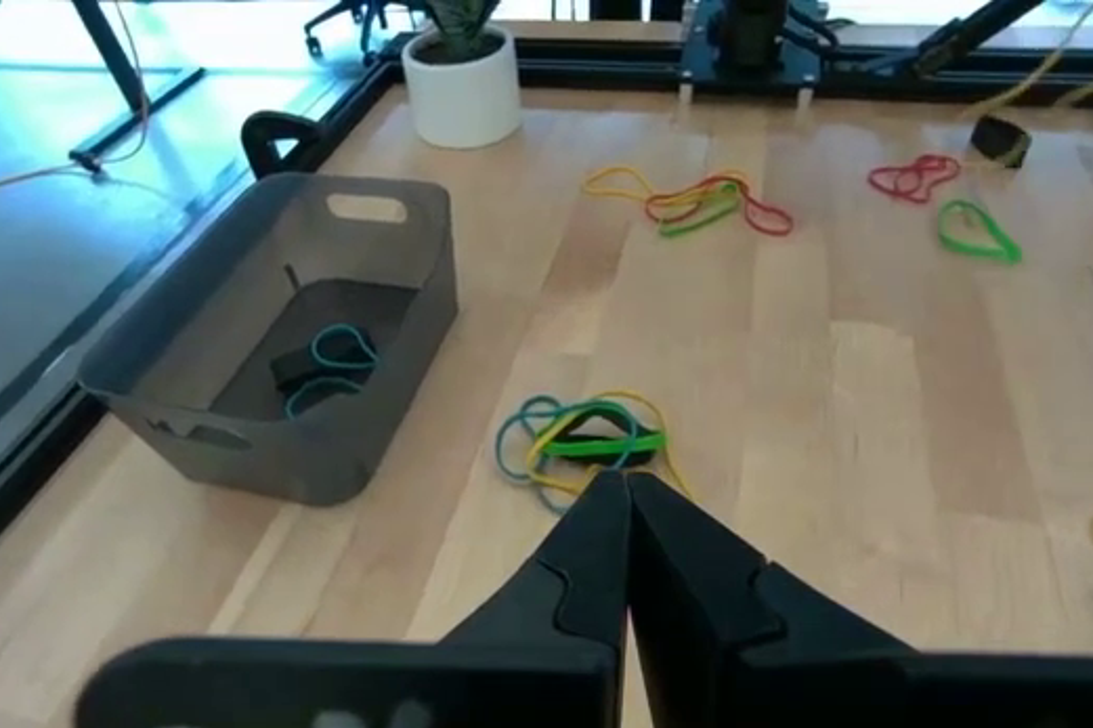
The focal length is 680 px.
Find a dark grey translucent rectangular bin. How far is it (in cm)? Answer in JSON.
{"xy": [294, 269], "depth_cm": 47.8}
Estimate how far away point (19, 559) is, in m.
0.352
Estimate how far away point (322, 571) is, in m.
0.336
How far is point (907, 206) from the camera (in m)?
0.503
